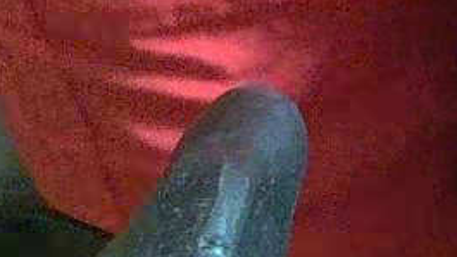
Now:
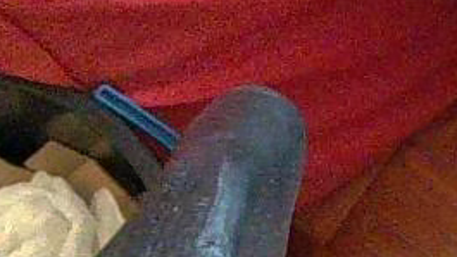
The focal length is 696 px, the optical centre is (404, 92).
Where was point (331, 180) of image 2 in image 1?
out of view
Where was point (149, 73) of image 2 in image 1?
hidden
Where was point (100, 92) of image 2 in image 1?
hidden
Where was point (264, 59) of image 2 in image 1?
hidden
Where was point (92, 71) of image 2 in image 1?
hidden
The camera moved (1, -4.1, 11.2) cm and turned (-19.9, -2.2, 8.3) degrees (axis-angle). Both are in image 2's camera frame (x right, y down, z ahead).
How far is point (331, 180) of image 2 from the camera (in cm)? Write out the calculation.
In image 1: out of view, so can't triangulate
Depth by eye ≈ 57.9 cm
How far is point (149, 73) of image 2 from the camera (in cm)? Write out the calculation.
In image 1: hidden, so can't triangulate
Depth by eye ≈ 37.1 cm
